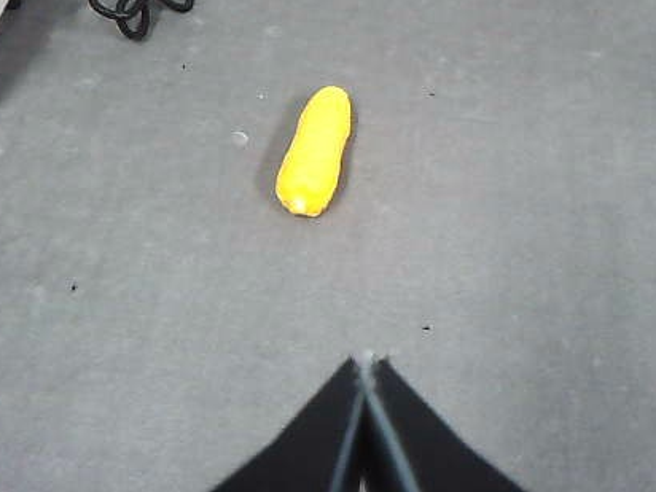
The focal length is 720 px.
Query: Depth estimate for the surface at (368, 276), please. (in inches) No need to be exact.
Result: Estimated at 21 in.
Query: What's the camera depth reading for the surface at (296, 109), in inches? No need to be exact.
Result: Estimated at 24 in.
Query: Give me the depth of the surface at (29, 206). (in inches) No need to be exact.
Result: Depth: 21 in.
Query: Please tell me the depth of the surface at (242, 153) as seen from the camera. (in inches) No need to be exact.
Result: Maybe 23 in.
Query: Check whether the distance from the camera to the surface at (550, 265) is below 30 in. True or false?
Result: true
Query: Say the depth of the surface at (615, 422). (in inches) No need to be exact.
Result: Roughly 19 in from the viewpoint.
